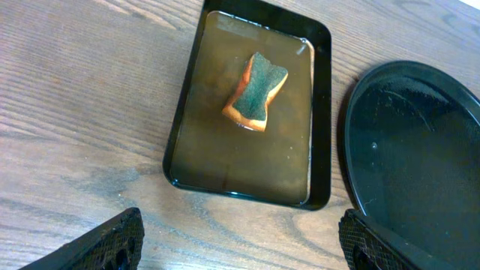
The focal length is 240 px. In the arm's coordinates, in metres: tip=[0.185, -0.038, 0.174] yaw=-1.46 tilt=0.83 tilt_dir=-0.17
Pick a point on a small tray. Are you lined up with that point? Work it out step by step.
Small tray: at (193, 177)
Going straight down, the gripper lands at: (189, 220)
Offset right in the image ≈ 0.001 m
Offset up in the image ≈ 0.045 m
Image right, in the arm's axes = (cos(yaw), sin(yaw)) = (cos(-1.46), sin(-1.46)) = (0.111, -0.994)
Image up, in the arm's axes = (-sin(yaw), cos(yaw)) = (0.994, 0.111)
Move = offset right × image right + offset up × image up = 0.001 × (0.111, -0.994) + 0.045 × (0.994, 0.111) = (0.045, 0.004) m
New position = tip + move = (0.185, -0.038) + (0.045, 0.004) = (0.230, -0.034) m
Distance to move = √(0.045² + 0.004²) = 0.045 m
Lined up (within 0.02 m)? 0.045 ≥ 0.02, so no
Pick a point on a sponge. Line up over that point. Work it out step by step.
Sponge: at (264, 77)
Going straight down, the gripper lands at: (189, 220)
Offset right in the image ≈ 0.074 m
Offset up in the image ≈ 0.171 m
Image right, in the arm's axes = (cos(yaw), sin(yaw)) = (cos(-1.46), sin(-1.46)) = (0.111, -0.994)
Image up, in the arm's axes = (-sin(yaw), cos(yaw)) = (0.994, 0.111)
Move = offset right × image right + offset up × image up = 0.074 × (0.111, -0.994) + 0.171 × (0.994, 0.111) = (0.178, -0.055) m
New position = tip + move = (0.185, -0.038) + (0.178, -0.055) = (0.363, -0.093) m
Distance to move = √(0.178² + (-0.055)²) = 0.186 m
Already lined up (within 0.02 m)? 0.186 ≥ 0.02, so no
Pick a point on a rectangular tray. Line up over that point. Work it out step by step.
Rectangular tray: at (253, 10)
Going straight down, the gripper lands at: (189, 220)
Offset right in the image ≈ 0.063 m
Offset up in the image ≈ 0.281 m
Image right, in the arm's axes = (cos(yaw), sin(yaw)) = (cos(-1.46), sin(-1.46)) = (0.111, -0.994)
Image up, in the arm's axes = (-sin(yaw), cos(yaw)) = (0.994, 0.111)
Move = offset right × image right + offset up × image up = 0.063 × (0.111, -0.994) + 0.281 × (0.994, 0.111) = (0.286, -0.031) m
New position = tip + move = (0.185, -0.038) + (0.286, -0.031) = (0.471, -0.069) m
Distance to move = √(0.286² + (-0.031)²) = 0.288 m
Already lined up (within 0.02 m)? 0.288 ≥ 0.02, so no
